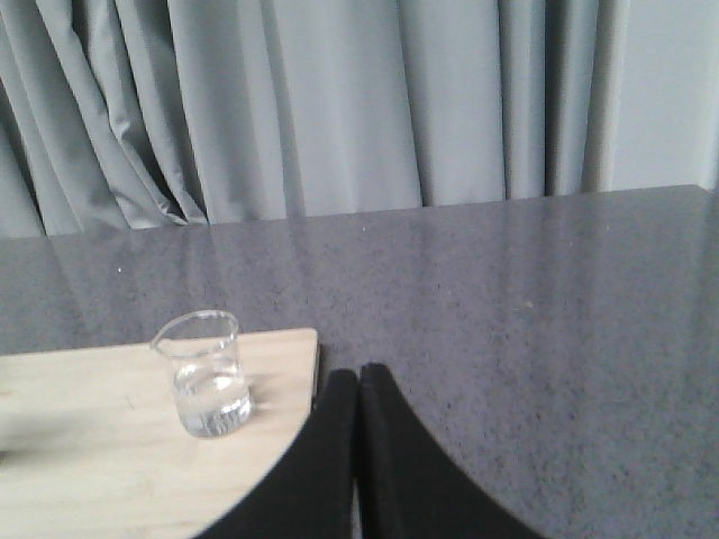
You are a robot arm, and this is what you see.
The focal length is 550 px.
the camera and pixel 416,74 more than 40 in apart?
No

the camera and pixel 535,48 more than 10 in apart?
Yes

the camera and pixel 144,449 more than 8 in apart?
Yes

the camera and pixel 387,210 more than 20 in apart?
Yes

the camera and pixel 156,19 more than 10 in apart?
Yes

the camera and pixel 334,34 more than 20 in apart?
Yes

